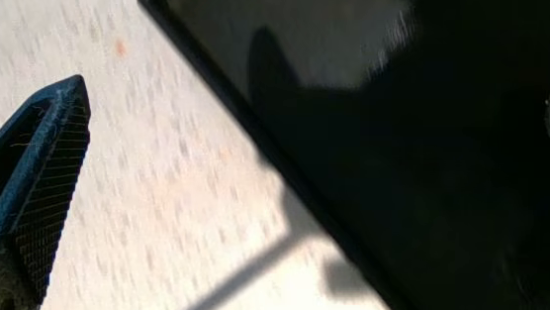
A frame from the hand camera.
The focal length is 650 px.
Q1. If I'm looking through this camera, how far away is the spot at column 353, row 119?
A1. About 23.1cm

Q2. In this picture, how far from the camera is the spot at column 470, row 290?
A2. About 22.1cm

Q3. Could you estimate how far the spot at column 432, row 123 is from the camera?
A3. About 22.2cm

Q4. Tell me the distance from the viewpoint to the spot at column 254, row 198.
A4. About 24.5cm

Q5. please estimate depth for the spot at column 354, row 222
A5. About 23.3cm

